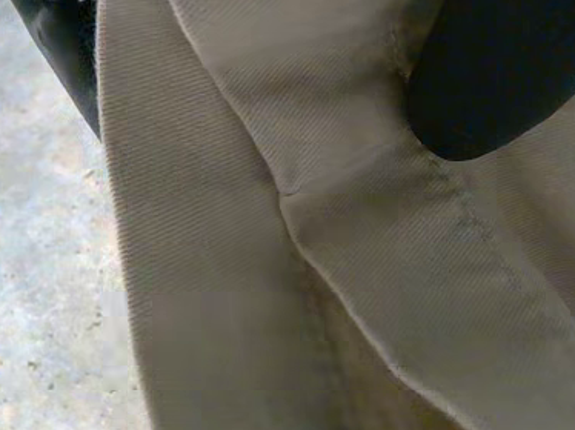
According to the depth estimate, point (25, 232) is 765 mm from the camera.
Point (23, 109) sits 847 mm from the camera.
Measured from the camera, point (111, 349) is 684 mm away.
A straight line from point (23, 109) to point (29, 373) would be 371 mm long.
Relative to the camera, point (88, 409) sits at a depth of 659 mm.
